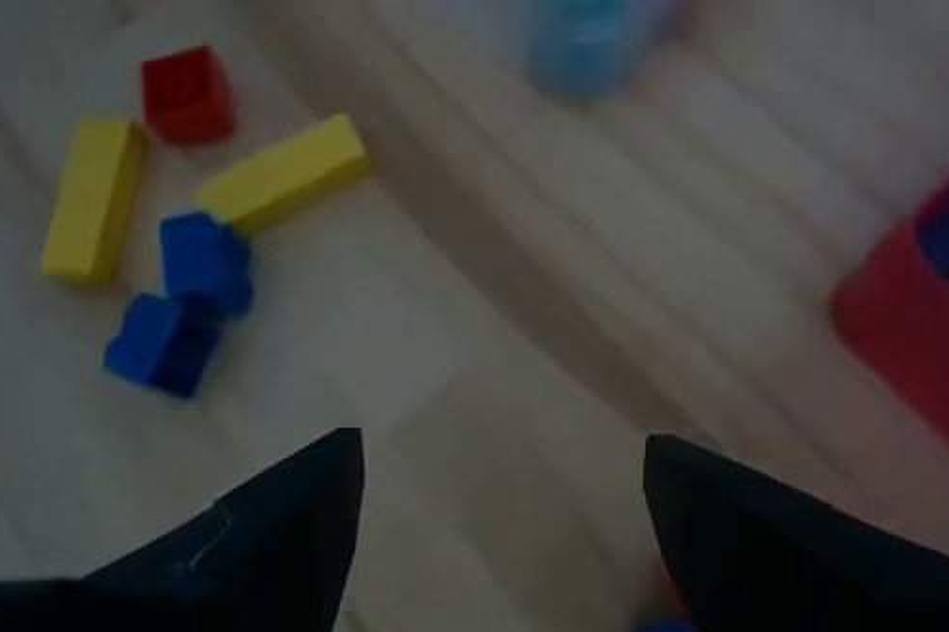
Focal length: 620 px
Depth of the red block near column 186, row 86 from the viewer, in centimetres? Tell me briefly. 26.3 centimetres or so.
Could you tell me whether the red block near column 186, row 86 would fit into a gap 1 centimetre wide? no
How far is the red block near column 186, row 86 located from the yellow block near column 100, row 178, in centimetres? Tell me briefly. Roughly 5.4 centimetres.
